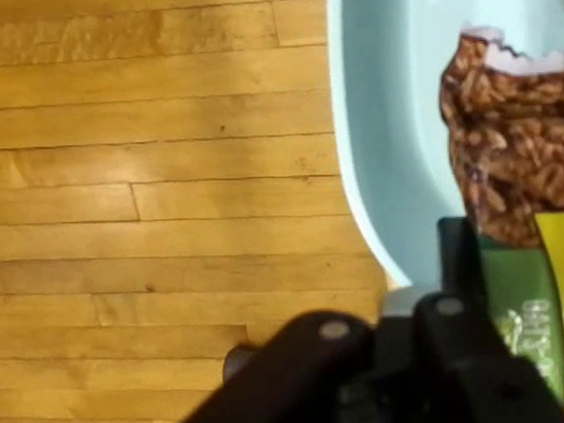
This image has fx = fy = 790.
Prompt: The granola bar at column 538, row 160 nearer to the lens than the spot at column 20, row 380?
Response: yes

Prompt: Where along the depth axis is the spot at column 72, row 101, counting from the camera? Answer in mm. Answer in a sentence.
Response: Relative to the camera, the spot at column 72, row 101 sits at a depth of 1214 mm.

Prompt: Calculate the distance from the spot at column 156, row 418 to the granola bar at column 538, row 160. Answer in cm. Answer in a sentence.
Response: Going straight from the spot at column 156, row 418 to the granola bar at column 538, row 160 covers 136.0 cm.

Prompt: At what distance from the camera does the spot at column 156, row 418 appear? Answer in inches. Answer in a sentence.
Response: The distance from the camera to the spot at column 156, row 418 is 55.9 in.

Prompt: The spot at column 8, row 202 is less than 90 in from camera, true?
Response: yes

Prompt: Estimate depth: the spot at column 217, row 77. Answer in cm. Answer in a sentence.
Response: The distance between the lens and the spot at column 217, row 77 is 112.8 cm.

